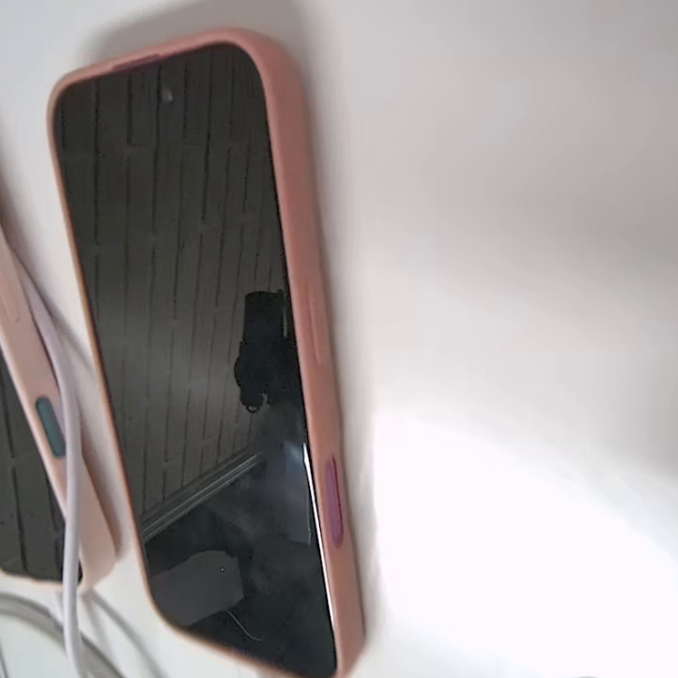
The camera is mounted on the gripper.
<question>Estimate the physical length of the pink-cased phone from the picture. Tell me briefly.</question>
<answer>It's about 14.5 cm long.</answer>
<question>How far away does the pink-cased phone sit from the point where this was shot? Tell me briefly.</question>
<answer>Looks like 15.4 cm.</answer>
